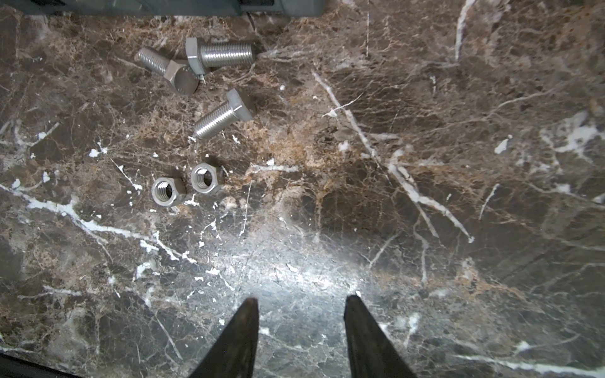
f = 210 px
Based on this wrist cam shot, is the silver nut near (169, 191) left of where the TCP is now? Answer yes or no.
Yes
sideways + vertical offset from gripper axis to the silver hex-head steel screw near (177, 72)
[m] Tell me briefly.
It's 0.098 metres left and 0.089 metres up.
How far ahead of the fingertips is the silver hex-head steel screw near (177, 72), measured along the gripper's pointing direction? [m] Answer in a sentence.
The silver hex-head steel screw near (177, 72) lies ahead of the gripper tips, along the gripper axis, by 0.121 metres.
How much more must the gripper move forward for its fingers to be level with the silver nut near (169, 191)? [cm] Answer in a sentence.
To be level with the silver nut near (169, 191), the gripper must still advance 11.0 centimetres.
